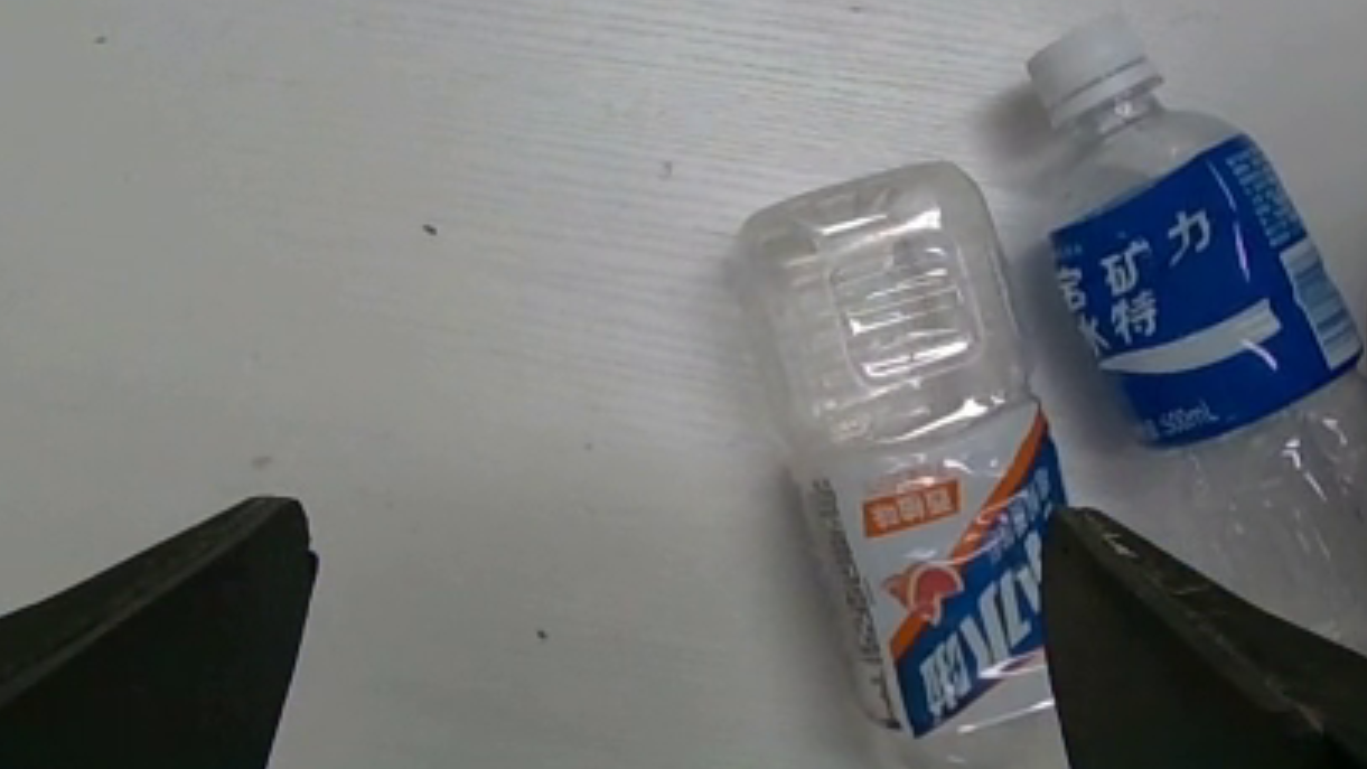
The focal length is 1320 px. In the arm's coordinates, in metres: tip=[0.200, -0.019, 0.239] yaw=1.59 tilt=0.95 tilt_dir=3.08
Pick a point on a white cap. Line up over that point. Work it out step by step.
White cap: at (1093, 65)
Where the gripper would land: (615, 494)
Offset right in the picture ~ 0.124 m
Offset up in the picture ~ 0.115 m
Picture right, in the arm's axes = (cos(yaw), sin(yaw)) = (cos(1.59), sin(1.59)) = (-0.019, 1.000)
Picture up, in the arm's axes = (-sin(yaw), cos(yaw)) = (-1.000, -0.019)
Move = offset right * picture right + offset up * picture up = 0.124 * (-0.019, 1.000) + 0.115 * (-1.000, -0.019) = (-0.117, 0.122) m
Goal = tip + move = (0.200, -0.019) + (-0.117, 0.122) = (0.083, 0.103) m
Length of the move = sqrt((-0.117)**2 + 0.122**2) = 0.169 m
Lined up already (within 0.02 m)? 0.169 >= 0.02, so no
